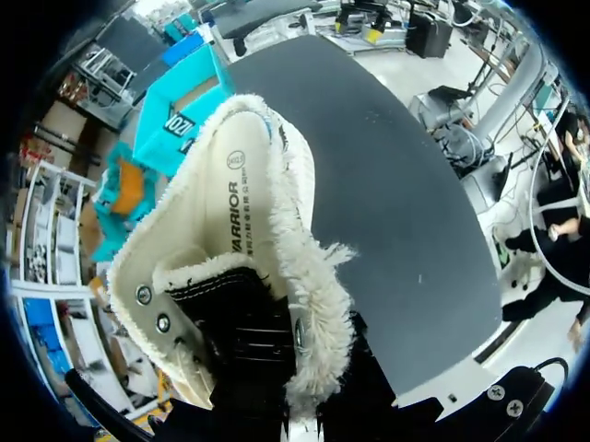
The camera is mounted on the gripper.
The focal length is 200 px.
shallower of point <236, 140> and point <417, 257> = Point <236, 140>.
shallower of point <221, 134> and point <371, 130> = Point <221, 134>.
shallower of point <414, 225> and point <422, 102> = Point <414, 225>.
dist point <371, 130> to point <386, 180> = 129 millimeters.
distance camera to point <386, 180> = 359 millimeters.
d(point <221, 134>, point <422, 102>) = 1230 millimeters.
